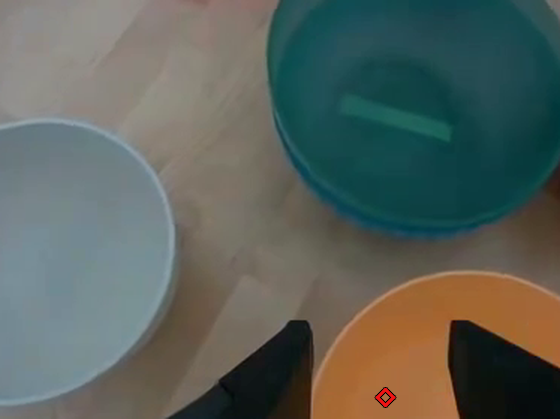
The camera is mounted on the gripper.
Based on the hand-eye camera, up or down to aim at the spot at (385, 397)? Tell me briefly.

Go down.

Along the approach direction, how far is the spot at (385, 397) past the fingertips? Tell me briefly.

About 151 mm.

